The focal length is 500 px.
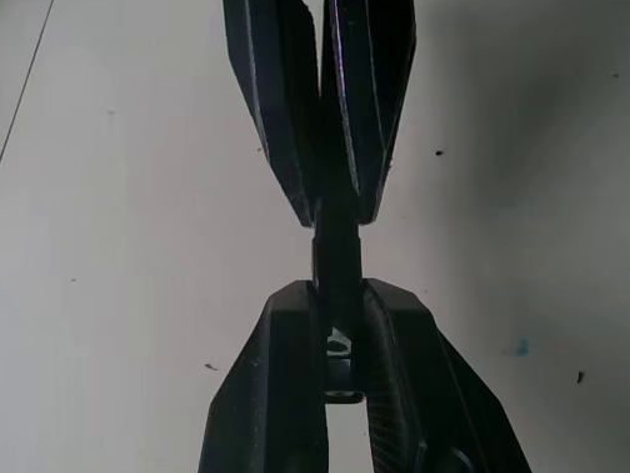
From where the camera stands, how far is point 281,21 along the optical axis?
93 millimetres

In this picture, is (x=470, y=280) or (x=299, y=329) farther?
(x=470, y=280)

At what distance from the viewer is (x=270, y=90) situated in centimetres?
9.3

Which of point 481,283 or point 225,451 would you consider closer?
point 225,451

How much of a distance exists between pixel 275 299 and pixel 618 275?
78mm

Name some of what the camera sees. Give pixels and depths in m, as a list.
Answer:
- cap (341, 322): 0.091 m

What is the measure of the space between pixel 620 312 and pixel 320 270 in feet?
0.213

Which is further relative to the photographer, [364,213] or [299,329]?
[364,213]

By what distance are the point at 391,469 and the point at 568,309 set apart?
2.43 inches

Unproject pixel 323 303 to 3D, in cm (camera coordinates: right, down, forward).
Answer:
(0.1, 1.3, 9.3)

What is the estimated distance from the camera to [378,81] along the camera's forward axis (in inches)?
3.62

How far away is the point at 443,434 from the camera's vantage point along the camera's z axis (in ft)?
0.198

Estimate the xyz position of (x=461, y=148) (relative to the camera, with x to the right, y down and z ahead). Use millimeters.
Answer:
(39, -24, 136)

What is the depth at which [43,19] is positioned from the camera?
0.271 metres

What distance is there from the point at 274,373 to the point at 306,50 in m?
0.064

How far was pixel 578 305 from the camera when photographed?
109mm

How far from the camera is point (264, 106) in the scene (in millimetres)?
94

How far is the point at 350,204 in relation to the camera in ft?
0.332
